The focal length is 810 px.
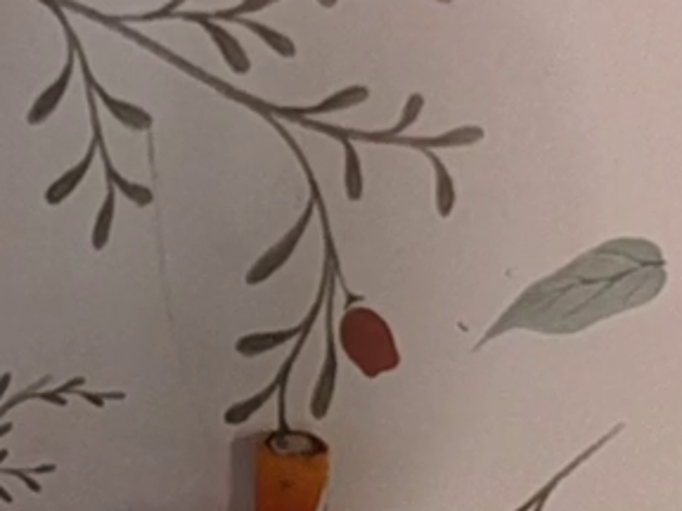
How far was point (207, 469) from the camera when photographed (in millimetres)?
113

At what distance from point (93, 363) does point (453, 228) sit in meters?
0.05

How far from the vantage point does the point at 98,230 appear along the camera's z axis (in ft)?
0.34

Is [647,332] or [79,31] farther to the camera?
[647,332]

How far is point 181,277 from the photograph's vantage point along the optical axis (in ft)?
0.35

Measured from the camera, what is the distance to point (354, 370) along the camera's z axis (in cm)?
11.3

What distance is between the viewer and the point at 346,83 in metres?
0.10

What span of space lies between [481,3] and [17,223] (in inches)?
2.74

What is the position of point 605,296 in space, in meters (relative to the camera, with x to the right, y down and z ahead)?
(0.040, 0.006, 0.117)

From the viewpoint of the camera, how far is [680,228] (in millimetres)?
117

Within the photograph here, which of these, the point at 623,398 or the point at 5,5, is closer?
the point at 5,5

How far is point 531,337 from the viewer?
11.6 cm

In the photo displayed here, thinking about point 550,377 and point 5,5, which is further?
point 550,377

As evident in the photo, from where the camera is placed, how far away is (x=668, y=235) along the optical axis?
4.59 inches

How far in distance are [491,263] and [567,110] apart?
0.02 metres

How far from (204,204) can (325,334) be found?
24 millimetres

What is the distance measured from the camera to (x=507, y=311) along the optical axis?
11.5 centimetres

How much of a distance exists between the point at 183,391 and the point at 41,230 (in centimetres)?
3.0

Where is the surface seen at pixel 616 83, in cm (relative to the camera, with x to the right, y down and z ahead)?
(4.0, -2.4, 11.1)

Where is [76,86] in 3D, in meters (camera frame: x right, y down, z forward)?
(-0.034, -0.022, 0.100)
